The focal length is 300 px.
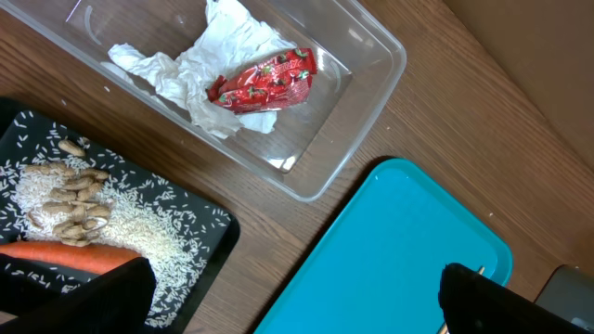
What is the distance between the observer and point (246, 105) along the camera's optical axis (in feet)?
1.01

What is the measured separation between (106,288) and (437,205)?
0.45 meters

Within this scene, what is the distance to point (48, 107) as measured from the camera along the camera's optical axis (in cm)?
31.2

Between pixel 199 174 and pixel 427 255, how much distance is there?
0.34 meters

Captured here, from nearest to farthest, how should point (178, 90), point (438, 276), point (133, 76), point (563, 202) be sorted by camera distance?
point (178, 90) → point (133, 76) → point (438, 276) → point (563, 202)

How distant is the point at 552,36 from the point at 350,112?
0.851 feet

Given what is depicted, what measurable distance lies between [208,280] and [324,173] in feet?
0.65

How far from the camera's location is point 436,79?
16.54 inches

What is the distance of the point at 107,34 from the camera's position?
31.7 cm

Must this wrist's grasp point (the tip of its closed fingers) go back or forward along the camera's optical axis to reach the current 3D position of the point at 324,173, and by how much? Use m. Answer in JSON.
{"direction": "forward", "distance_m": 0.208}

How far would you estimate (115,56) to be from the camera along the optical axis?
312 millimetres

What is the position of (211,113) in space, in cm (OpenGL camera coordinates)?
(-8.4, 5.2, -28.9)

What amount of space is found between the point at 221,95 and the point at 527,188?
1.625 ft

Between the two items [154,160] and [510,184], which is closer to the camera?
[154,160]

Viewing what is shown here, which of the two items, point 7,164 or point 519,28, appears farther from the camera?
point 519,28

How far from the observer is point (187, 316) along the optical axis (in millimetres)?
363

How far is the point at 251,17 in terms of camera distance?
32.3 centimetres

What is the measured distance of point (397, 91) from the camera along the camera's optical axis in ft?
1.34

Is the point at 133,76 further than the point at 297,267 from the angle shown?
No

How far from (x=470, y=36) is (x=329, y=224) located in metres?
0.33

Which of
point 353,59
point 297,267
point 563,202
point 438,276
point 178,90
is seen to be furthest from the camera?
point 563,202

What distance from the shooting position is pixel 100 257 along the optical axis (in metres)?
0.32

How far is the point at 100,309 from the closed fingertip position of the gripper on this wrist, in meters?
0.05

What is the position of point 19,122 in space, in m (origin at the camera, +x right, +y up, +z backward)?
(-0.283, 0.047, -0.303)

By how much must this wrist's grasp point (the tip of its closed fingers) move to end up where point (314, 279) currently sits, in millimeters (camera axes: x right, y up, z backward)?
(22, -118, -312)

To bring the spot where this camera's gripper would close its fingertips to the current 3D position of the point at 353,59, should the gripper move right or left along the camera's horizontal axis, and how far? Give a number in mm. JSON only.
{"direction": "right", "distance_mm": 66}

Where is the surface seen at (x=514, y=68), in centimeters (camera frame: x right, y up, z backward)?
(31.2, 14.5, -43.1)
